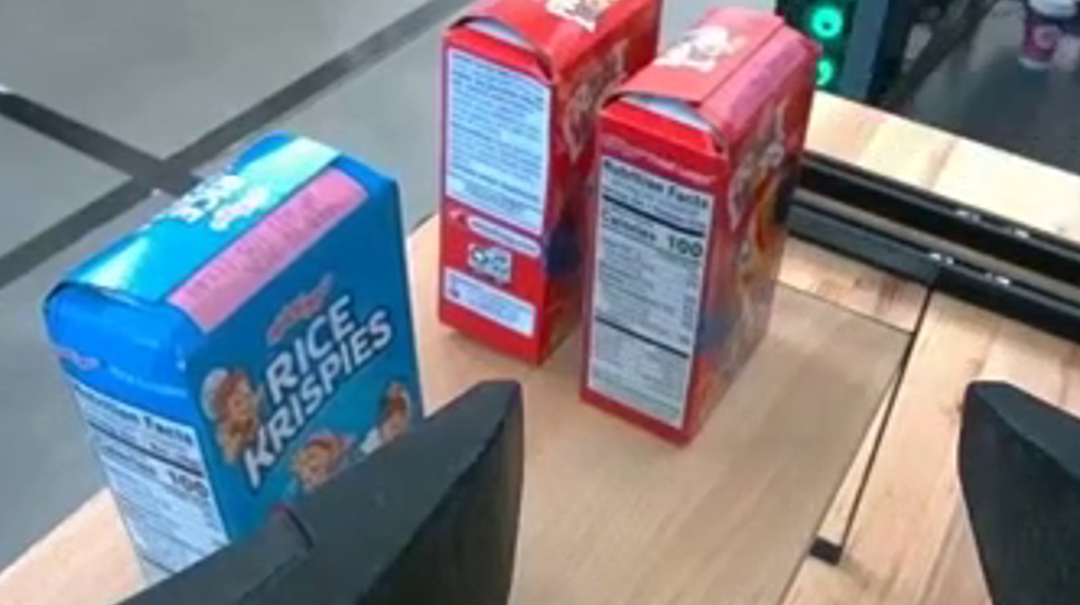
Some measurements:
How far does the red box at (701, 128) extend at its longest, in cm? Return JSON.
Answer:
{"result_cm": 13.7}
